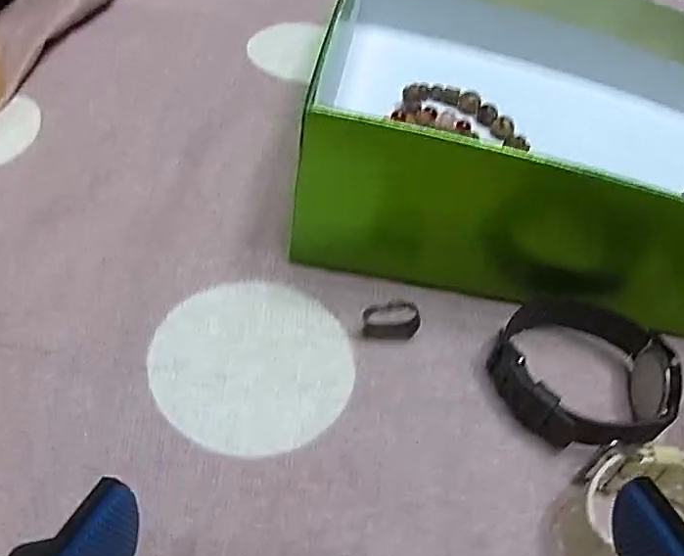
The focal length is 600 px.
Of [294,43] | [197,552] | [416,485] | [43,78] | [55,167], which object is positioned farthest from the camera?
[294,43]

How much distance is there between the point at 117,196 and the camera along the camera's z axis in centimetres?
24.3

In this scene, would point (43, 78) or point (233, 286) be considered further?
point (43, 78)

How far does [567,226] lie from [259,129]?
15.4 cm

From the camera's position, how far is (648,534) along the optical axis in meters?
0.088

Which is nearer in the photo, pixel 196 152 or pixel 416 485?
pixel 416 485

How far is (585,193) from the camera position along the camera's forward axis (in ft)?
0.606

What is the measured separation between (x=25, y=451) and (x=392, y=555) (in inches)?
4.80

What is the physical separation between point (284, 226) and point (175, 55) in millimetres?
145

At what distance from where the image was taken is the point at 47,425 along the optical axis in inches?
6.98

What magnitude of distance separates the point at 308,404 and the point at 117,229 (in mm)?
107

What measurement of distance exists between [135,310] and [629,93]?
1.095 feet

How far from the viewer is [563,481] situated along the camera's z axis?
190mm

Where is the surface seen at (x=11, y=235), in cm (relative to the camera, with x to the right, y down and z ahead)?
(-13.7, -1.9, 22.3)

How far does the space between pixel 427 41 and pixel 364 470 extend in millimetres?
271

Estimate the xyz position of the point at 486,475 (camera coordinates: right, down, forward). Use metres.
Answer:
(0.048, 0.065, 0.188)

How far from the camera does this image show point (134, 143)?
265 mm

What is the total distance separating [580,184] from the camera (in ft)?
0.597

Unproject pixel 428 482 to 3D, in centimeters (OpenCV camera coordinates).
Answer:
(2.7, 6.6, 18.5)

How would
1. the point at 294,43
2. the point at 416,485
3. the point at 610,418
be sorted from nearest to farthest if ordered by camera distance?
the point at 416,485 < the point at 610,418 < the point at 294,43

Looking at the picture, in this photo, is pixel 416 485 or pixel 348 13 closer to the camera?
pixel 416 485

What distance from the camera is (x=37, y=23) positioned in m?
0.301

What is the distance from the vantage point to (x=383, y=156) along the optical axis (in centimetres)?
18.6
